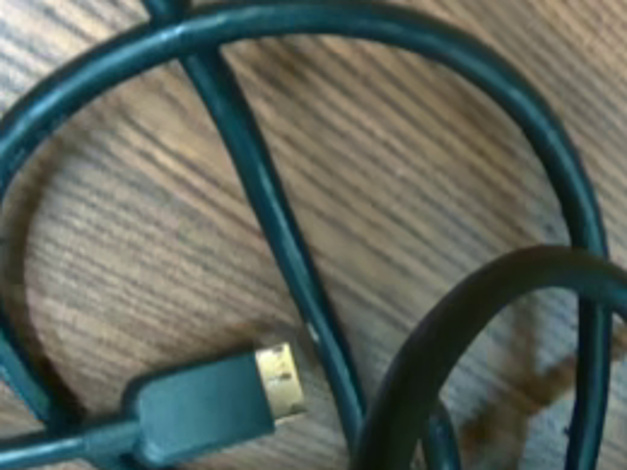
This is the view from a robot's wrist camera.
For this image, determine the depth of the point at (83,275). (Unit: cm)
From the viewpoint of this photo, the point at (83,275) is 12.4 cm away.

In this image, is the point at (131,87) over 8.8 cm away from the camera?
yes

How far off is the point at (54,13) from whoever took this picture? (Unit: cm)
The distance from the camera to the point at (54,13) is 11.3 cm.

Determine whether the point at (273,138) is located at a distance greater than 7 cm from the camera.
yes

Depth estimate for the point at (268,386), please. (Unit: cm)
In this image, the depth of the point at (268,386) is roughly 12.7 cm.

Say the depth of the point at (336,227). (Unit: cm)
The point at (336,227) has a depth from the camera of 13.0 cm.

